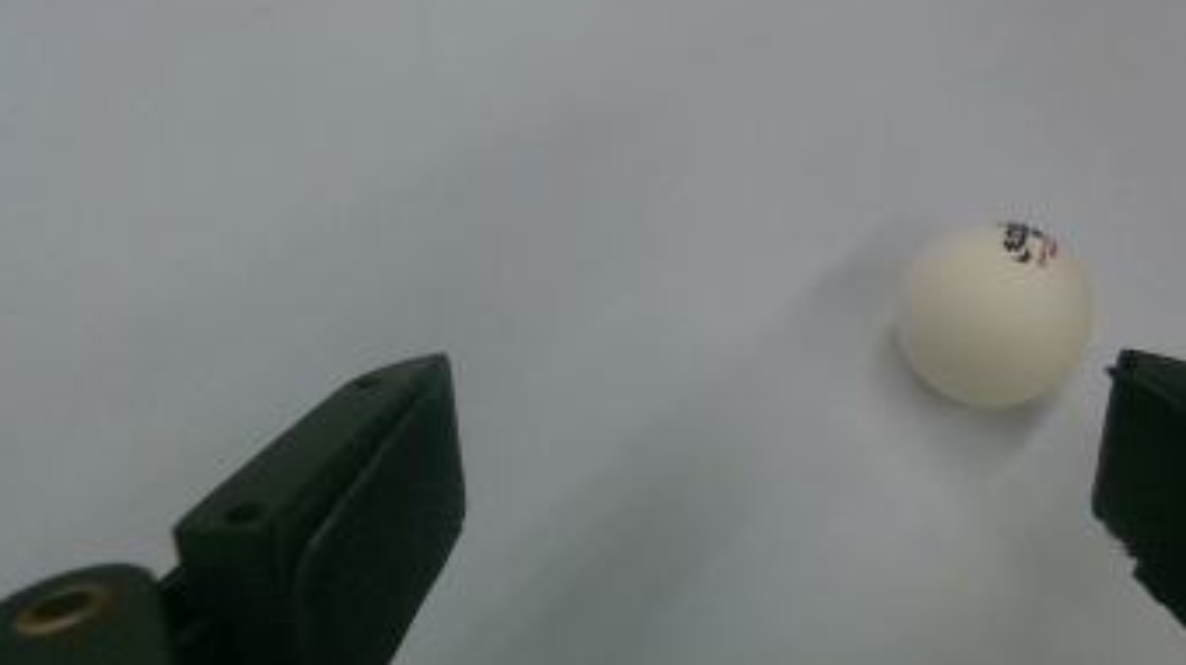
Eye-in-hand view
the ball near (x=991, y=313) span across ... 4 centimetres
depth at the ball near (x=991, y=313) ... 15 centimetres
